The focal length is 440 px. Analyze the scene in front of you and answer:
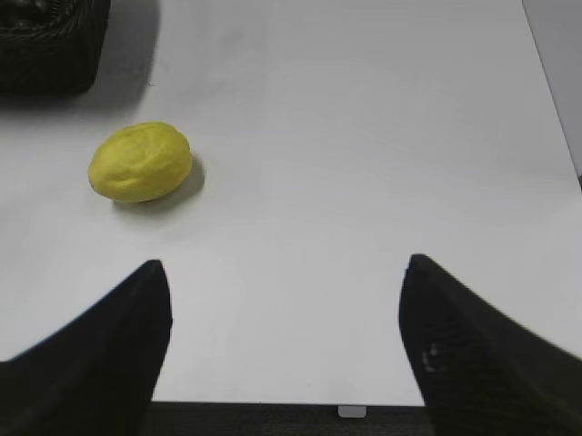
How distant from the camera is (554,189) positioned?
40.2 cm

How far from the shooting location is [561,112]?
444 millimetres

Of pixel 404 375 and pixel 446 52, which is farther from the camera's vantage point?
pixel 446 52

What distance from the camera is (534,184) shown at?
404 mm

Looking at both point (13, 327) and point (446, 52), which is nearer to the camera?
point (13, 327)

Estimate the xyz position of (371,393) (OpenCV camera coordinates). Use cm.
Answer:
(5.5, 13.6, 31.7)

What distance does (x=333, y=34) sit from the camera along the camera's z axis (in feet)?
1.616

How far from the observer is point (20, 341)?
0.327 metres

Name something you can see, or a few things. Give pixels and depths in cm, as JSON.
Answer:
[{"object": "lemon", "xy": [141, 163], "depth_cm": 34.0}]

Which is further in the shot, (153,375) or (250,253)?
(250,253)

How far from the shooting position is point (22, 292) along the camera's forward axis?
0.344 meters

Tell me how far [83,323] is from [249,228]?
0.290 metres

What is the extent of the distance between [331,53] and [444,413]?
43.3cm

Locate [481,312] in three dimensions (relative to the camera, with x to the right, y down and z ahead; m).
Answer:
(0.037, 0.022, 0.089)

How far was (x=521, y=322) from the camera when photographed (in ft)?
1.129

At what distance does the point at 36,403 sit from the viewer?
0.062 meters

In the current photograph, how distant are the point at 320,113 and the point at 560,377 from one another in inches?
15.29
